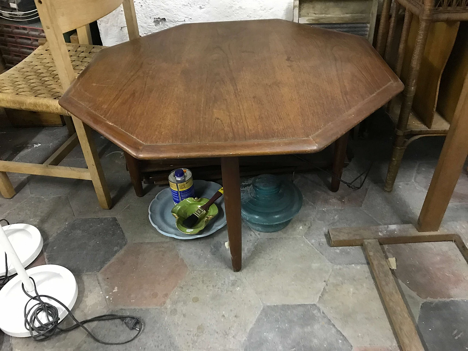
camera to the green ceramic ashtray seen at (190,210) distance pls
Depth: 1.603 meters.
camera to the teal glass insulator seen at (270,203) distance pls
Depth: 1.564 meters.
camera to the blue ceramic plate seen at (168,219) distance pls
Depth: 1.611 meters.
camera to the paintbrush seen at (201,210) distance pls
Depth: 1.549 meters.
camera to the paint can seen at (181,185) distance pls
Depth: 1.576 meters.
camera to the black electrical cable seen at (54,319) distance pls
Depth: 1.330 meters.
